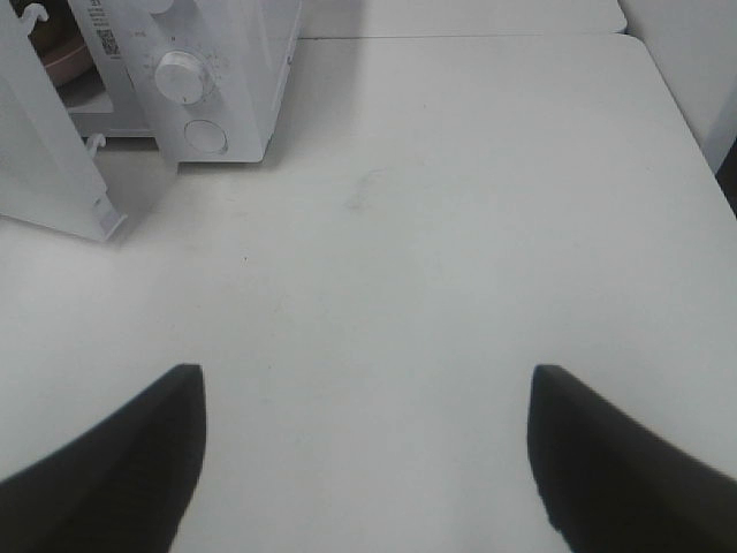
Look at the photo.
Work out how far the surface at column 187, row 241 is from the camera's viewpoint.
48.6 centimetres
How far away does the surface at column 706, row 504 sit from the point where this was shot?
7.1 centimetres
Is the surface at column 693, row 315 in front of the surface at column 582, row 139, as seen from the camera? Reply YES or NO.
YES
